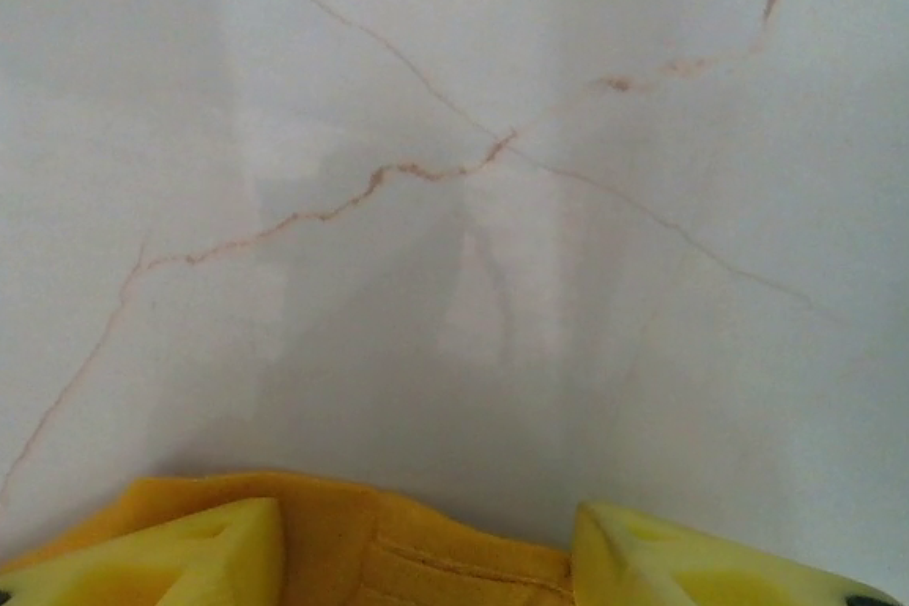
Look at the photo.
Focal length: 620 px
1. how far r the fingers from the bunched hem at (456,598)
1.2 cm
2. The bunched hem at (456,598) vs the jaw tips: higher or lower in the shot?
lower
